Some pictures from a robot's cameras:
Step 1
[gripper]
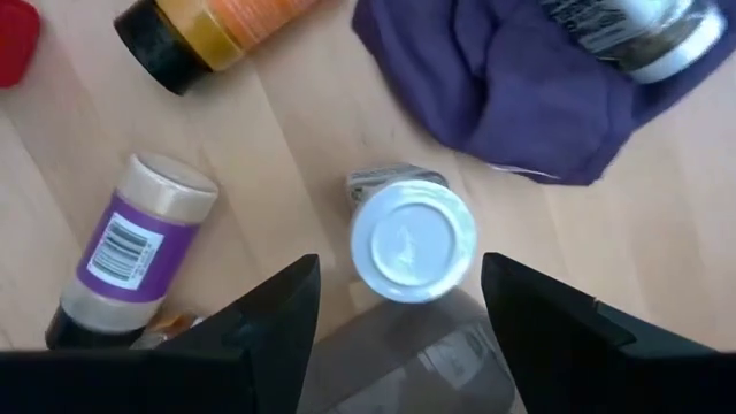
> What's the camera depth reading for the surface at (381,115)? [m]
About 0.227 m.
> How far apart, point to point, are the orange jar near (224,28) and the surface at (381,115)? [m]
About 0.096 m.
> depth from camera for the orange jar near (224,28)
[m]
About 0.177 m.
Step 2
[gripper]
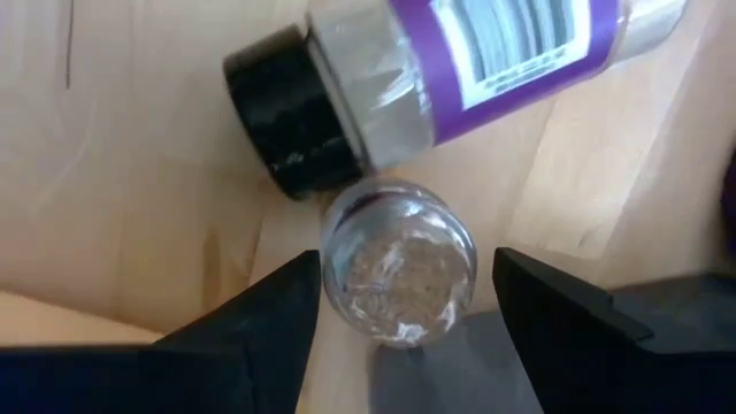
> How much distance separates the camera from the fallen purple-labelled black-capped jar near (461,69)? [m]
About 0.084 m.
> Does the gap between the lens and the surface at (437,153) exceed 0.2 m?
No.
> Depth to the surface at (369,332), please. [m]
About 0.088 m.
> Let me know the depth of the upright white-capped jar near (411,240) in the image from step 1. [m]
About 0.132 m.
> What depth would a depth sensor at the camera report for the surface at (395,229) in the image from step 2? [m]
About 0.085 m.
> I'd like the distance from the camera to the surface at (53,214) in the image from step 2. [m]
About 0.127 m.
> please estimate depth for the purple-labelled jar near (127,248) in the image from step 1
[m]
About 0.184 m.
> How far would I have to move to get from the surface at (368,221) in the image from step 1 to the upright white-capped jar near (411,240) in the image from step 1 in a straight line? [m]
About 0.017 m.
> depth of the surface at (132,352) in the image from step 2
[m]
About 0.038 m.
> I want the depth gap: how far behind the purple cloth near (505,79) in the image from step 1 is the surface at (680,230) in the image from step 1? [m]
About 0.046 m.
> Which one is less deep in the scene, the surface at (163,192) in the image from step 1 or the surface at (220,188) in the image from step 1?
The surface at (163,192) in the image from step 1.
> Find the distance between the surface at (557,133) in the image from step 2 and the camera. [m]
About 0.140 m.
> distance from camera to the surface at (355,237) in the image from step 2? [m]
About 0.087 m.
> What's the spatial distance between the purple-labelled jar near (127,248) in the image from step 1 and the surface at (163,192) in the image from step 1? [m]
About 0.034 m.
